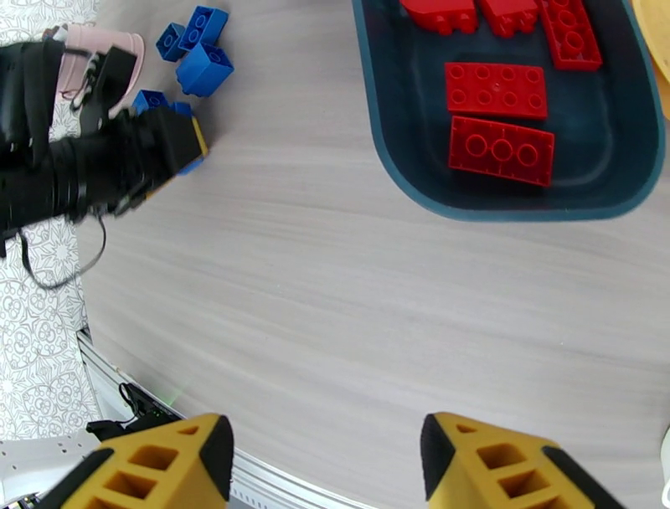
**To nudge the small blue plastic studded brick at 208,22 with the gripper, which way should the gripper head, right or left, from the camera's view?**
left

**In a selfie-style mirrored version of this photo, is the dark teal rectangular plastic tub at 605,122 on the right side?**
no

